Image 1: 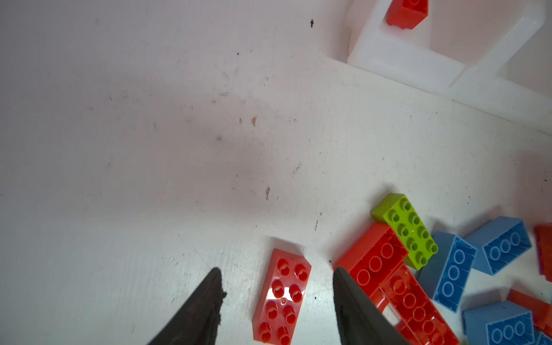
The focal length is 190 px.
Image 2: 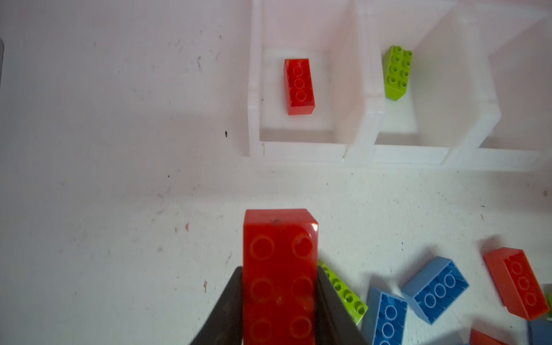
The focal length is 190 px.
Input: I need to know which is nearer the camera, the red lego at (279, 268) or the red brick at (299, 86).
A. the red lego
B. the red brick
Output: A
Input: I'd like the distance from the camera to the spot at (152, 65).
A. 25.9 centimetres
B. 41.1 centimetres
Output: A
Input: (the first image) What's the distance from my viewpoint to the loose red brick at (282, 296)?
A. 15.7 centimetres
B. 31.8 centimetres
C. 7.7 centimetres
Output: A
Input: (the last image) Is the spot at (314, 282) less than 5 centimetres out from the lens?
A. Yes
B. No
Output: B
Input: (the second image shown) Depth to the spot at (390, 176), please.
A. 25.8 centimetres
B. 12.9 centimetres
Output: A
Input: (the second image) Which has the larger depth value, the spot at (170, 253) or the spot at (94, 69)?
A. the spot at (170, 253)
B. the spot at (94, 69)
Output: B
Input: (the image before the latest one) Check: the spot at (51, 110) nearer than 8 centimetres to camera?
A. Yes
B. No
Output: B
